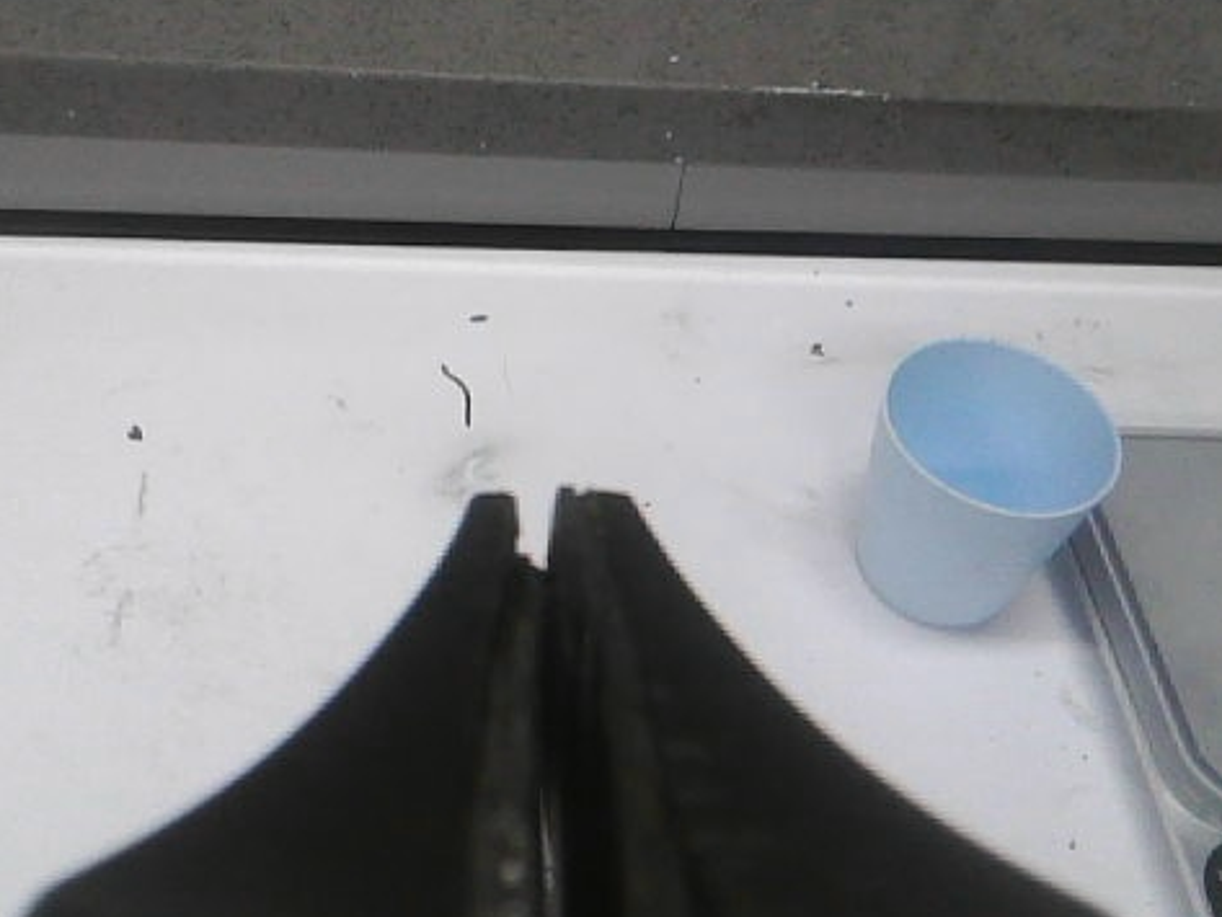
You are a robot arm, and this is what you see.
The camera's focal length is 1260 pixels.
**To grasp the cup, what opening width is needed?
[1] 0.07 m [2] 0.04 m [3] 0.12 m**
1

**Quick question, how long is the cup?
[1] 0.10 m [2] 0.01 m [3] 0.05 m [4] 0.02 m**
1

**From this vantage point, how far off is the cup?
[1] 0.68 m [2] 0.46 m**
2

